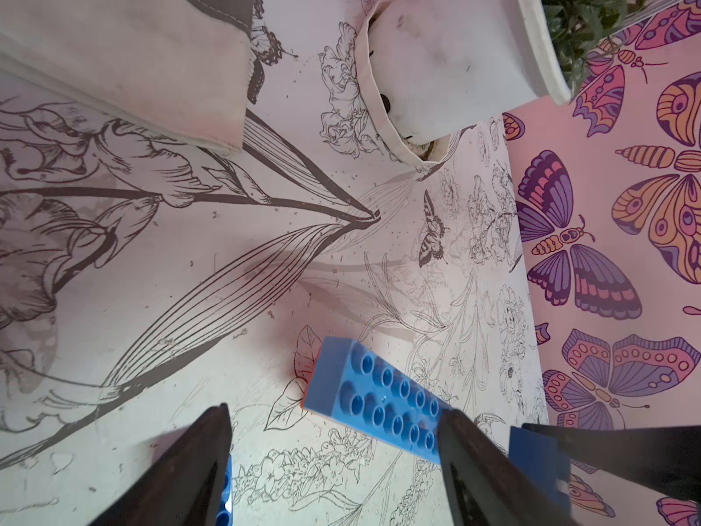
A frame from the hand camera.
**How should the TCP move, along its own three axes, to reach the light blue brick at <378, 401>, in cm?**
right: 2.0, down: 3.3, forward: 3.4

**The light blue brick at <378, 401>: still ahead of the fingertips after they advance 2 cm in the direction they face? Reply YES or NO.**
YES.

